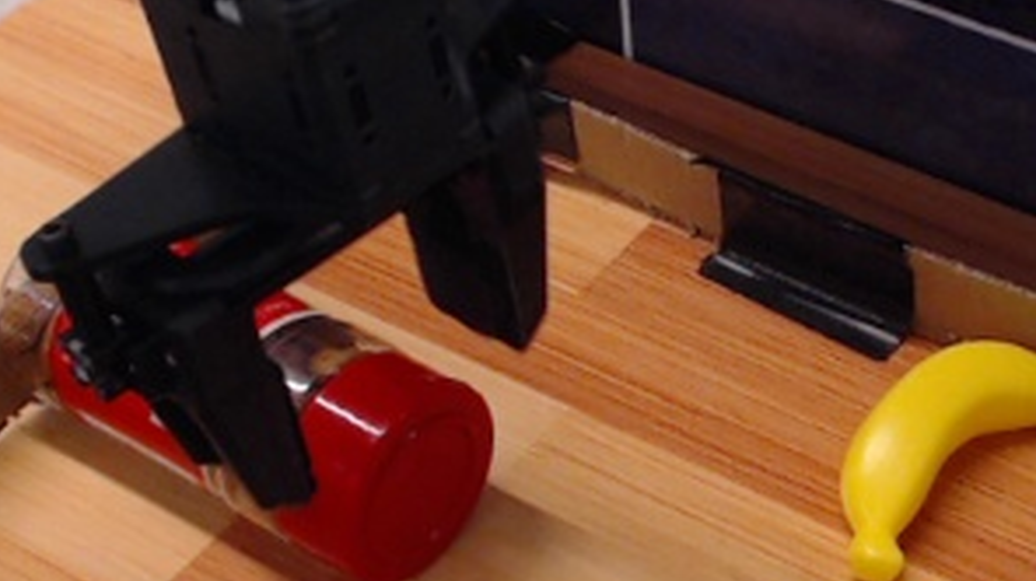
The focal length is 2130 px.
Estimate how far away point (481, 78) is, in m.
0.380
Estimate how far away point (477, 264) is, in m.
0.400
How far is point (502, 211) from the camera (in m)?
0.384
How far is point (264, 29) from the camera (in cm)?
31.5
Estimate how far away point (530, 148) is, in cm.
38.4
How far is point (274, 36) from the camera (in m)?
0.315
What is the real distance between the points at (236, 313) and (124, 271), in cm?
1.9
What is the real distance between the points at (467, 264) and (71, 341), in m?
0.082
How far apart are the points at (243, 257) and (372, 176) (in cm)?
4.0
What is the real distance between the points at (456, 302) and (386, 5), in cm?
10.5
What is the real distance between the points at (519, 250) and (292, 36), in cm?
8.8
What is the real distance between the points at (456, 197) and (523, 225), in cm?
1.3
